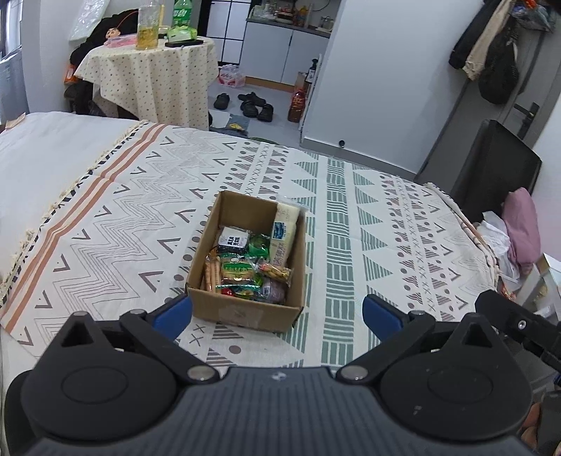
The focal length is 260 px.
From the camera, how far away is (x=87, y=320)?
0.071 meters

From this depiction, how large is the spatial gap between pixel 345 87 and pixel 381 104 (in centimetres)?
25.8

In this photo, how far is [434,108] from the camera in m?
1.347

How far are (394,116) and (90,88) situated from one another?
71.55 inches

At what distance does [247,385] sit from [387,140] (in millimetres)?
1851

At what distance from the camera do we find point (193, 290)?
29.9cm

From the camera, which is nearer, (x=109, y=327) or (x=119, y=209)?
(x=109, y=327)

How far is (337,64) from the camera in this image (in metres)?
1.296

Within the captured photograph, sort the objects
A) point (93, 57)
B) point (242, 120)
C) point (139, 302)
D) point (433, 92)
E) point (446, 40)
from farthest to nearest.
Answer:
point (242, 120), point (433, 92), point (446, 40), point (93, 57), point (139, 302)

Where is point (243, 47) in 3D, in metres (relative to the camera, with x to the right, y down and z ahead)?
(-0.349, -1.918, 2.174)

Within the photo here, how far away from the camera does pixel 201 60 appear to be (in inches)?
31.57

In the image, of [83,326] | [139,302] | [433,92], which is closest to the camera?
[83,326]

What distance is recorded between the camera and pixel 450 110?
1320 mm

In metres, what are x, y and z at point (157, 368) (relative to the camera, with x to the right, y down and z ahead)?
(-0.032, 0.035, 0.057)

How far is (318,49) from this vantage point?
211.2cm

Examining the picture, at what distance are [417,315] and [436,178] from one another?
177.6cm

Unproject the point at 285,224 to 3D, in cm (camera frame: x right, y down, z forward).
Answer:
(1.2, -1.5, 41.3)

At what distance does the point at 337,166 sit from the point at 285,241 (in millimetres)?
438

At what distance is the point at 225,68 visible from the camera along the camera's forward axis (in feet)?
7.284

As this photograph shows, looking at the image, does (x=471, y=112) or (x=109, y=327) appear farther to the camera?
(x=471, y=112)

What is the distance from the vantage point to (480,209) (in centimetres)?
71.8

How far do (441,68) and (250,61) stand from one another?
6.289ft

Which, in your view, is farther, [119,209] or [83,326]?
[119,209]
